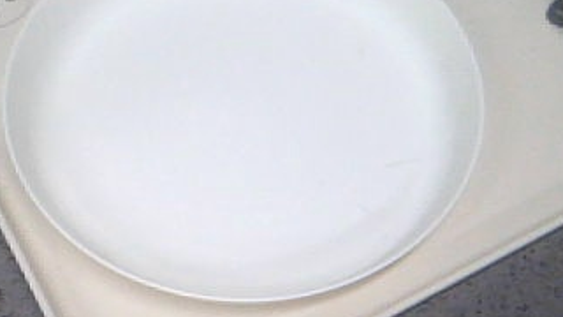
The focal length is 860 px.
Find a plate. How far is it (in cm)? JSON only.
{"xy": [245, 92], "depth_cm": 35.5}
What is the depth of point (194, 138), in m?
0.345
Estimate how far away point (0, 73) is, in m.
0.362
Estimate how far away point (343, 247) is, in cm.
32.1
